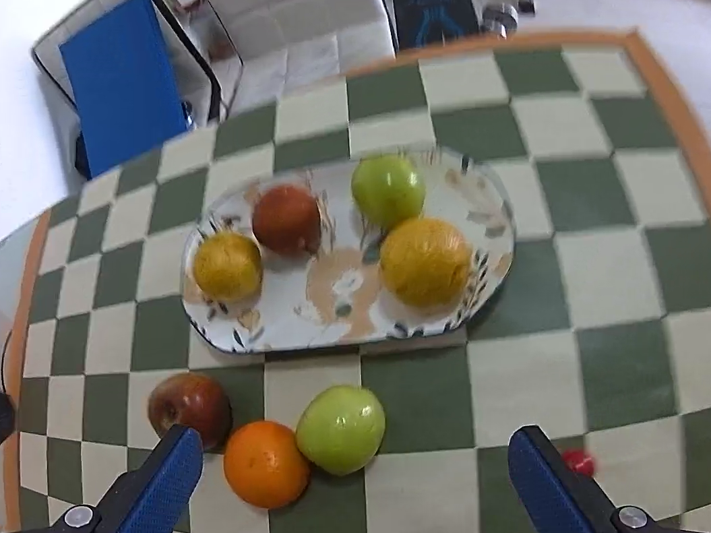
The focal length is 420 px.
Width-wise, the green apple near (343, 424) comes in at 2.1 inches.
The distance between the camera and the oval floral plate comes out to 12.9 inches.
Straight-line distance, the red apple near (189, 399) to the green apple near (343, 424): 4.8 inches.
